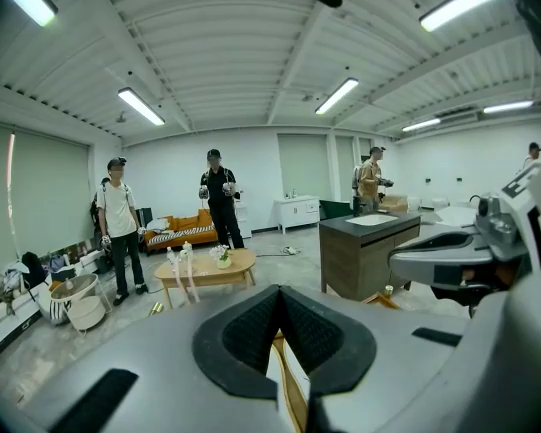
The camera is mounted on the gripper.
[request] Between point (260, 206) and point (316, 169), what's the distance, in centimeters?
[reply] The distance is about 186.5 centimeters.
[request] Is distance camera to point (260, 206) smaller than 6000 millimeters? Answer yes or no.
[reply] Yes.
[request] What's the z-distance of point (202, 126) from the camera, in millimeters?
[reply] Looks like 2986 millimeters.
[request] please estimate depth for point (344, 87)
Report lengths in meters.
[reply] 1.687 meters.
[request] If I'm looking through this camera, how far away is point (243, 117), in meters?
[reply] Approximately 3.130 meters.
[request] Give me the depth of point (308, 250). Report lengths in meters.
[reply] It's about 2.408 meters away.
